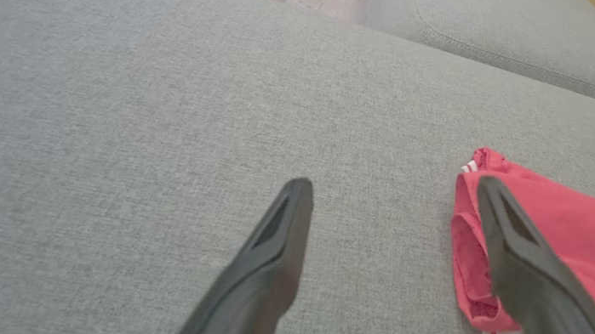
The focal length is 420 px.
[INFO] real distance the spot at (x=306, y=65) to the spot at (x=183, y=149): 12.8 centimetres
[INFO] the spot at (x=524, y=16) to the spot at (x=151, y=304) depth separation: 44.7 centimetres
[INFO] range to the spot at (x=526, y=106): 35.2 centimetres
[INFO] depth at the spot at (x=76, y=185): 22.0 centimetres
